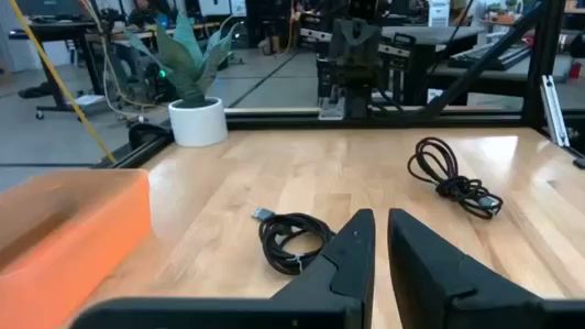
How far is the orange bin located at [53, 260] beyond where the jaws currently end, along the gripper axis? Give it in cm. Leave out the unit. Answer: 13.3
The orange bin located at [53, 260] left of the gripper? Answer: yes
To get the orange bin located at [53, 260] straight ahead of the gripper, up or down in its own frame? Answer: down
